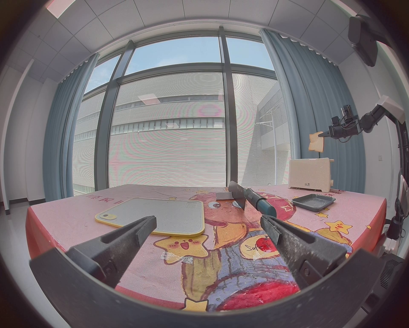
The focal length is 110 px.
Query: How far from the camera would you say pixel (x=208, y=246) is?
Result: About 12.1 centimeters
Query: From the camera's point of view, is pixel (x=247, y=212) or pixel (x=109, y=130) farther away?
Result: Pixel (x=109, y=130)
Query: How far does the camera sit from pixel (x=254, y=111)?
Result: About 91.8 centimeters
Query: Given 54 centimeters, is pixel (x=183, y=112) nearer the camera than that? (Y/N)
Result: N
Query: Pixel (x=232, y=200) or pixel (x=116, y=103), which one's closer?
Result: Pixel (x=232, y=200)
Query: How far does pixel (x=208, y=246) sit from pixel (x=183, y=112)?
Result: About 99.6 centimeters
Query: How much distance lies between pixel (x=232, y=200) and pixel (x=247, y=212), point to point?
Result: About 8.9 centimeters
